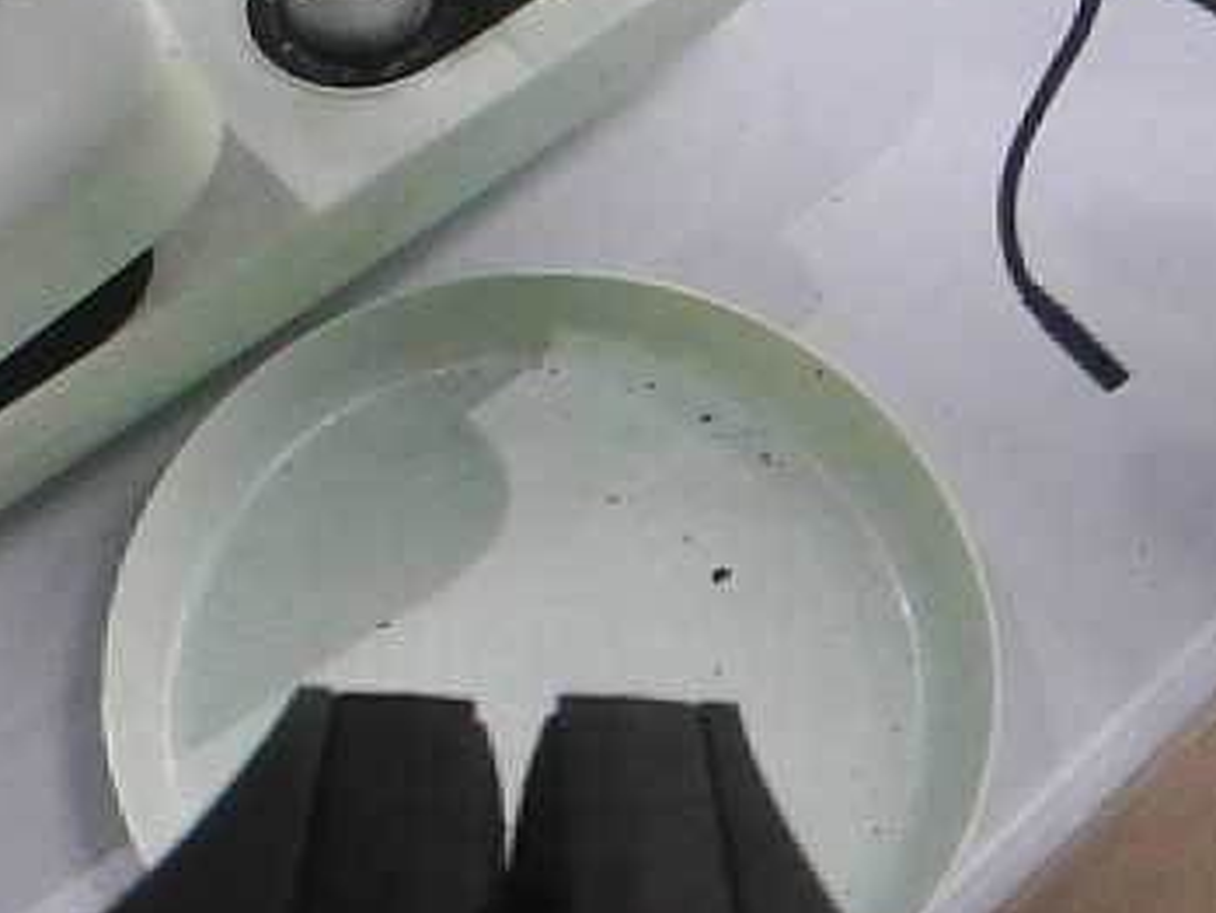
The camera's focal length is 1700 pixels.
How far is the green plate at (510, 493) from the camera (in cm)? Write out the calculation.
Physical size ≈ 18.5 cm
Edges: (133, 536), (990, 646)
Apparent size = sqrt((990 - 133)^2 + (646 - 536)^2) = 864 px
Distance = focal length * physical size / apparent size = 1700 * 18.5 / 864 = 36.4 cm
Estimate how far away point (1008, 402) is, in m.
0.408
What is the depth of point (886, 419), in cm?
38.1
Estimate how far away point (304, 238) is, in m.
0.367
